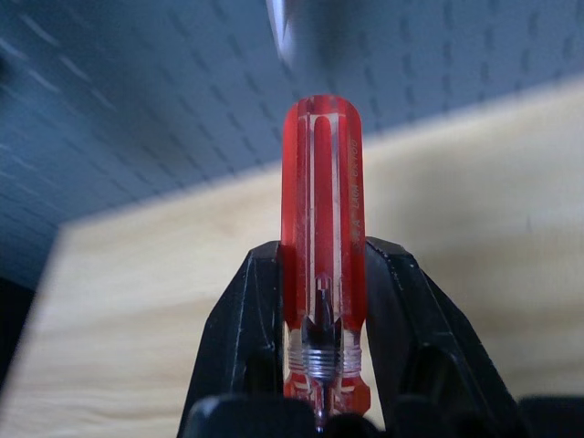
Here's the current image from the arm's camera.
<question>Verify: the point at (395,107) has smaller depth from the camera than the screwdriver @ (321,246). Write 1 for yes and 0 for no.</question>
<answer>0</answer>
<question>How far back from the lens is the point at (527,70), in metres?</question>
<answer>0.25 m</answer>
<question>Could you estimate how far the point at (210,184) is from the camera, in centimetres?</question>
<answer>30 cm</answer>
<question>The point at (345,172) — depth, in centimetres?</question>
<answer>10 cm</answer>
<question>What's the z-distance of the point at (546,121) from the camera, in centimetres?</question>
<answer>24 cm</answer>
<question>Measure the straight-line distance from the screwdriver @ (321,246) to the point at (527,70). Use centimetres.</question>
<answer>25 cm</answer>
